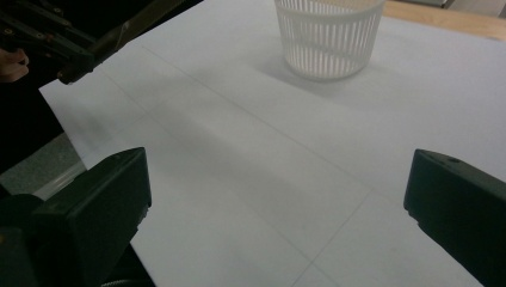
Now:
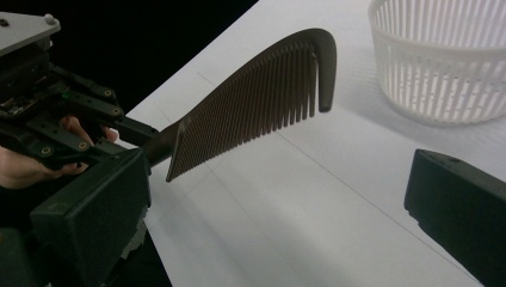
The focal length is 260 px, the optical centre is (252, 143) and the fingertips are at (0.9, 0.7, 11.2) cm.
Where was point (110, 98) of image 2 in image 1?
[59, 14]
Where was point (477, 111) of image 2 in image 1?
[340, 68]
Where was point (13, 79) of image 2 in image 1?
out of view
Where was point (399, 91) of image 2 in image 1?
[294, 56]
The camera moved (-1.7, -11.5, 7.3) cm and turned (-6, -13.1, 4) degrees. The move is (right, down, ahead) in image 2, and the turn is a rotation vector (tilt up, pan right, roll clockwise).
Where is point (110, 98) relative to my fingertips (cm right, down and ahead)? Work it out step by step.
In image 1: (59, 14)
Lens distortion: small
Corrected for the turn = (59, 14) rotated by (6, 13.1, -4) degrees = (124, 9)
Disparity in y = 9 - 98 = -89 px
Pixels from centre = 9 - 143 = -134 px
Depth = (focal length * move down - pixels from centre * move ahead) / disparity = (260 * (-11.5) - (-134) * 7.3) / (-89) = (-2990 - (-978.2)) / (-89) = -2011.8 / (-89) = 22.6 cm
Right of the camera = (x - centre x) * depth / focal length = (110 - 252) * 22.6 / 260 = -12.3 cm
Down from the camera = (y - centre y) * depth / focal length = (98 - 143) * 22.6 / 260 = -3.9 cm
Offset = (right, down, depth) - fingertips = (-12.3, -3.9, 22.6) - (0.9, 0.7, 11.2) = (-13.2, -4.6, 11.4) cm
Between the fingers? no
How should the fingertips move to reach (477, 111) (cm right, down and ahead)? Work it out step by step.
In image 1: (340, 68)
Lens distortion: small
Corrected for the turn = (340, 68) rotated by (6, 13.1, -4) degrees = (411, 17)
Disparity in y = 17 - 111 = -94 px
Pixels from centre = 17 - 143 = -126 px
Depth = (focal length * move down - pixels from centre * move ahead) / disparity = (260 * (-11.5) - (-126) * 7.3) / (-94) = (-2990 - (-919.8)) / (-94) = -2070.2 / (-94) = 22.0 cm
Right of the camera ≈ 19.3 cm
Down from the camera ≈ -2.7 cm
Offset = (right, down, depth) - fingertips = (19.3, -2.7, 22.0) - (0.9, 0.7, 11.2) = (18.4, -3.4, 10.8) cm
Between the fingers? no
